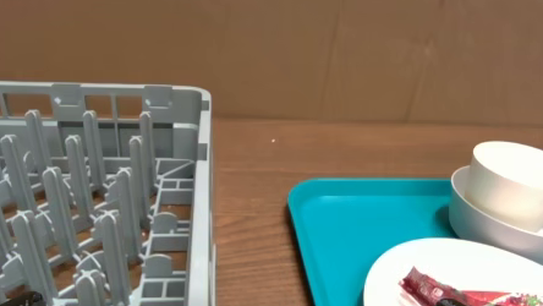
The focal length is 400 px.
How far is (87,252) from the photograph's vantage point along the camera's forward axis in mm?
311

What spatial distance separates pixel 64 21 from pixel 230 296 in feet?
1.45

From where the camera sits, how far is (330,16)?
1.858 ft

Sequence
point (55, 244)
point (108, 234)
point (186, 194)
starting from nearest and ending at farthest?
1. point (108, 234)
2. point (55, 244)
3. point (186, 194)

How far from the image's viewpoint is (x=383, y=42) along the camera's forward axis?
0.59 metres

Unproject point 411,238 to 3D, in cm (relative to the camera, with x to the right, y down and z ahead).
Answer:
(13.4, 8.2, 38.8)

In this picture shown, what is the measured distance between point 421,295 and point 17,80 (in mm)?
587

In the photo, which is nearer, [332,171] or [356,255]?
[356,255]

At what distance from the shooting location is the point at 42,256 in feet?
0.79

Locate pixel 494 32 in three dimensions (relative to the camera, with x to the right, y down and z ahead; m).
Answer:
(0.323, -0.174, 0.611)

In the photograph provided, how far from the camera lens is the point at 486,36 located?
0.61 metres

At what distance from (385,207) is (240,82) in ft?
0.94

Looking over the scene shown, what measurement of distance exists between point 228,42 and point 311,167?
0.22 meters

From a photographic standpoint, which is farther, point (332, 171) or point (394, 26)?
point (394, 26)

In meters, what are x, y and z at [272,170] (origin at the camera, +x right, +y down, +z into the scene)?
(0.000, 0.022, 0.487)

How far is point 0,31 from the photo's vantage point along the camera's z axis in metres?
0.52

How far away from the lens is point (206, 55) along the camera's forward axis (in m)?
0.57

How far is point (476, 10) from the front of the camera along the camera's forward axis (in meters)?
0.59

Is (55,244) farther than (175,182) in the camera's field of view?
No

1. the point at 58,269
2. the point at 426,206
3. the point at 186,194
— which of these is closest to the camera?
the point at 58,269

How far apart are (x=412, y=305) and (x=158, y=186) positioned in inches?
10.01

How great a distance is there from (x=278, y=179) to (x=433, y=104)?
326 millimetres

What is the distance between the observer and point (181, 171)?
0.43 metres
